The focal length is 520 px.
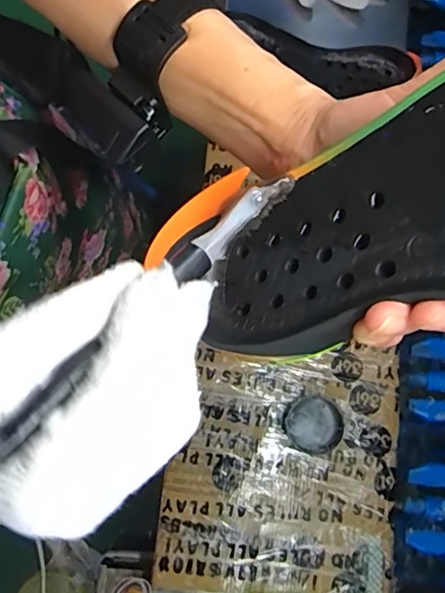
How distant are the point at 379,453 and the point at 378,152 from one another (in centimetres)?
42.1

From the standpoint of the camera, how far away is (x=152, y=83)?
0.964 feet

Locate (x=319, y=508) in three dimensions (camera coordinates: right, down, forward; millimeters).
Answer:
(103, 223, 550)

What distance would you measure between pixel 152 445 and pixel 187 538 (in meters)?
0.382

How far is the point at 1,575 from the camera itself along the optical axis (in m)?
1.191

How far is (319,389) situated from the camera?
1.861 feet

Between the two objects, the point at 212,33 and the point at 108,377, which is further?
the point at 212,33

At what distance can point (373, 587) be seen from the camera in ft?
1.746

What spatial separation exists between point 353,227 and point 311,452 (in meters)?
0.390

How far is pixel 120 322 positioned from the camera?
19.1 cm

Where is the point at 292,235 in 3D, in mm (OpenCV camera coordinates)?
(33, -28, 243)

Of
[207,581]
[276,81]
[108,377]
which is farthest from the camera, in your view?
[207,581]

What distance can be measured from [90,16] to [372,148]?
189 mm

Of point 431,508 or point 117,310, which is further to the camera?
point 431,508

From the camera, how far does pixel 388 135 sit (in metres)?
0.214

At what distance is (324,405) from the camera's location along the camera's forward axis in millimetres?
556

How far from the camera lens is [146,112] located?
302mm

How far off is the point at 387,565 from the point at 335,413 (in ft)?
0.529

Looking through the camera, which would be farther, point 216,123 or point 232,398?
point 232,398

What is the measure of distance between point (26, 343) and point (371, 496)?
1.518 ft

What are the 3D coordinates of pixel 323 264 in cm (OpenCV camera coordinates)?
(4.5, -1.4, 22.9)

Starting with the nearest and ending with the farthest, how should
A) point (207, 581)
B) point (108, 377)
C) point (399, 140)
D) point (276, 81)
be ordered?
point (108, 377), point (399, 140), point (276, 81), point (207, 581)

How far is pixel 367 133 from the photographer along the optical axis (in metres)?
0.220
